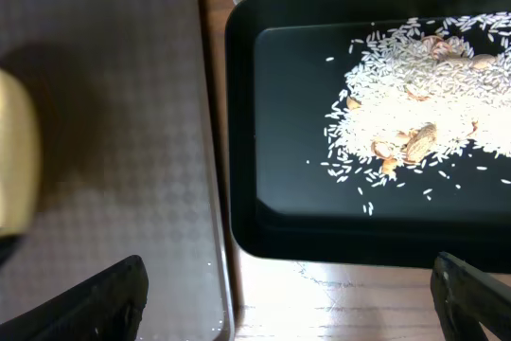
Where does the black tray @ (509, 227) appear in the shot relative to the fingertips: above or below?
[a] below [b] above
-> [b]
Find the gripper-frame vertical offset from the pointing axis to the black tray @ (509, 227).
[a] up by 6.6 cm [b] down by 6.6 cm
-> [b]
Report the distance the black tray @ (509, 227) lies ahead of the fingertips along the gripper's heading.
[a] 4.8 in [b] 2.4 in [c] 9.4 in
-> [a]
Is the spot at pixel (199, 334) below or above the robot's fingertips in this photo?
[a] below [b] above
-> [a]
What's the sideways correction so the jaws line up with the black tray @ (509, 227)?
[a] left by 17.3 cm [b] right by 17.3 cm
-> [b]
